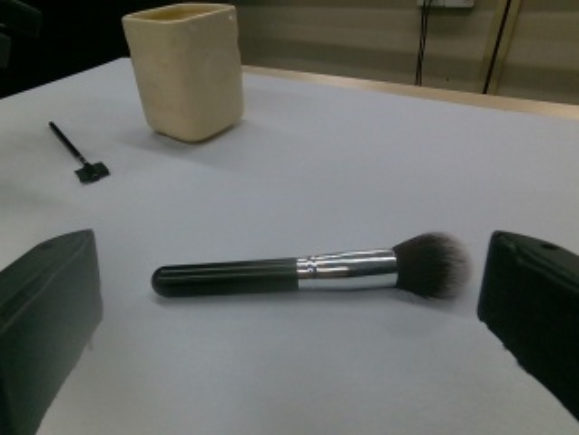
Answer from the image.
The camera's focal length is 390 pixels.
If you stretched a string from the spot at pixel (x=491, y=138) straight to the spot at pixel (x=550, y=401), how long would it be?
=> about 0.25 m
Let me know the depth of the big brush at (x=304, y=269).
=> about 0.21 m
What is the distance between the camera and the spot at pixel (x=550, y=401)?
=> about 0.16 m
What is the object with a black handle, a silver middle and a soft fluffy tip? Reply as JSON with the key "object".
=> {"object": "makeup brush"}
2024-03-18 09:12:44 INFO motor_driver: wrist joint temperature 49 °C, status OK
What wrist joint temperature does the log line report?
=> 49 °C
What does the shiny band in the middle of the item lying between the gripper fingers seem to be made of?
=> It seems to be made of polished, silver-coloured metal.
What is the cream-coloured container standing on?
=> The cream-coloured container is standing on a pale tabletop.
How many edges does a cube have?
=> 12 edges
